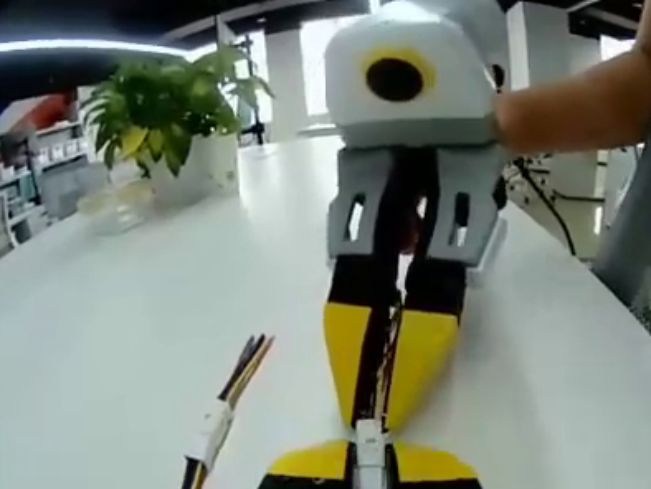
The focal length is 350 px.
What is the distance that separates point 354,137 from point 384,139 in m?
0.015

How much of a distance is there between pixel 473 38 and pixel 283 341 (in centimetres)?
19.1

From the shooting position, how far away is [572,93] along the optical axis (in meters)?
0.222

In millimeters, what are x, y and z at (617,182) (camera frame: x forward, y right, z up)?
(2116, 2372, 601)

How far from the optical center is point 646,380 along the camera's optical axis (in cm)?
11.2

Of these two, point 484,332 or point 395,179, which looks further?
point 484,332

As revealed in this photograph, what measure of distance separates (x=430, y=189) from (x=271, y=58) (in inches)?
234.51

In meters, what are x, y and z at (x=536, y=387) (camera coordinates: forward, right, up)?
(0.135, 0.100, -0.067)

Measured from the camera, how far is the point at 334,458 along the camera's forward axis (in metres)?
0.091

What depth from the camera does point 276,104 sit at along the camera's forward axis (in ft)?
17.627

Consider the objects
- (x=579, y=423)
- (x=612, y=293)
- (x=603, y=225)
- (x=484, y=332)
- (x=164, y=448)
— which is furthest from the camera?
(x=603, y=225)

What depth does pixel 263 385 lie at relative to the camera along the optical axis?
17.0 cm

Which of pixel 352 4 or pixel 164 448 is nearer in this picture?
pixel 164 448

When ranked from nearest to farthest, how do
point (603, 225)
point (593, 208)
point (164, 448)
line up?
point (164, 448) → point (603, 225) → point (593, 208)

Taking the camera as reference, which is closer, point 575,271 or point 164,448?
point 164,448

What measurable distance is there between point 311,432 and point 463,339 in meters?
0.100

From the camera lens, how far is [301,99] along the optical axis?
5275 millimetres

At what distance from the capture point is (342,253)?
15.3cm

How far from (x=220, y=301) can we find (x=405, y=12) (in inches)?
9.01

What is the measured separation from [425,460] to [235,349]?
0.145m

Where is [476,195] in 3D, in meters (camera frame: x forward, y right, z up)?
(0.140, 0.065, 0.022)

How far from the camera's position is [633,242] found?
192 mm

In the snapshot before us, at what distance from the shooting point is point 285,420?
0.146 metres
